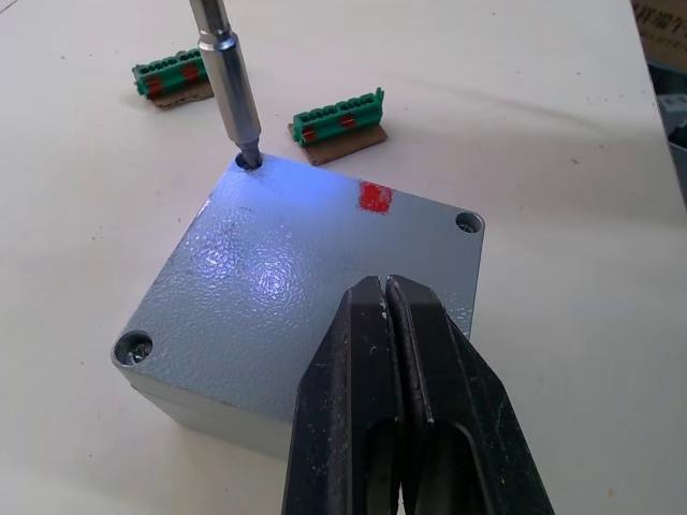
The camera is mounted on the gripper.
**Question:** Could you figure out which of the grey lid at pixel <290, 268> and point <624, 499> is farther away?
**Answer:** point <624, 499>

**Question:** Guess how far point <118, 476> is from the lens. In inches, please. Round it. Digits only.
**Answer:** 5

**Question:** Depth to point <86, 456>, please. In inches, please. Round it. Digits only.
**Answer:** 5

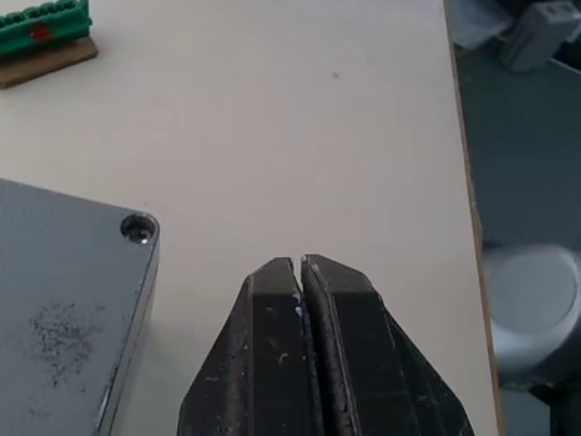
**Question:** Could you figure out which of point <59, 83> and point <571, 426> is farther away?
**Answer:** point <571, 426>

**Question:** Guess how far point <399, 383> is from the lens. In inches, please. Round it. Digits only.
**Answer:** 3

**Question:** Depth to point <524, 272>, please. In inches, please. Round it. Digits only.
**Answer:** 15

